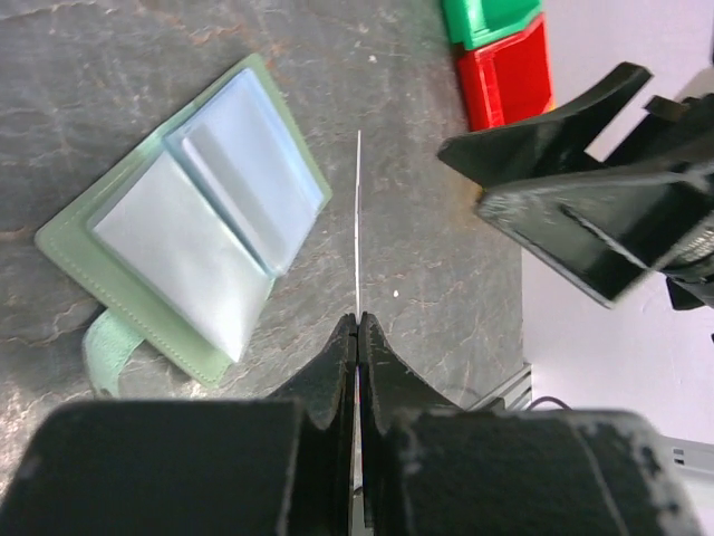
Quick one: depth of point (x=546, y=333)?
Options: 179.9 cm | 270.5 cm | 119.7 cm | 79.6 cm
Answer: 79.6 cm
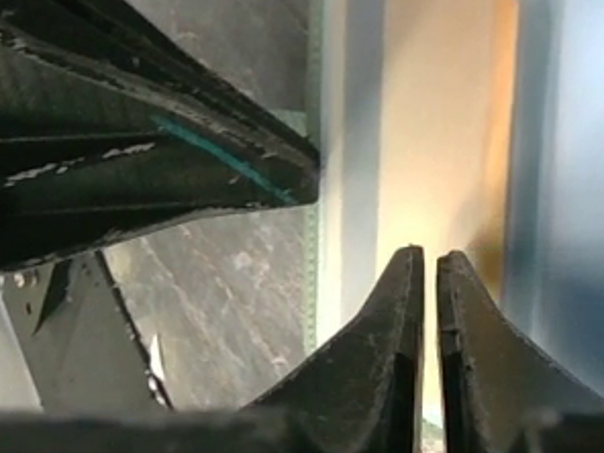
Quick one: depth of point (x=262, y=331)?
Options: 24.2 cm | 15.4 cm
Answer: 24.2 cm
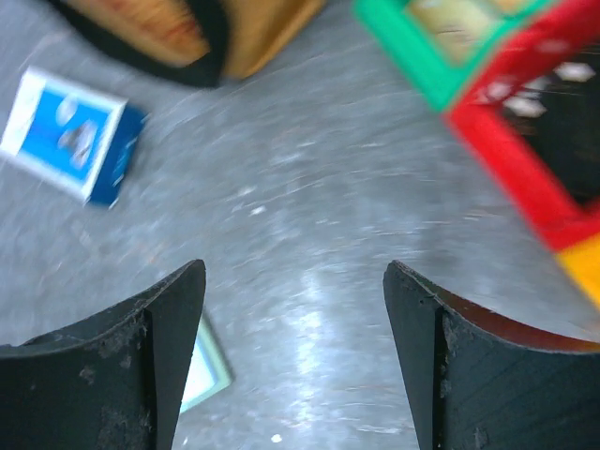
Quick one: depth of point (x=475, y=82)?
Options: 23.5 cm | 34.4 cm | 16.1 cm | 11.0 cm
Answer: 23.5 cm
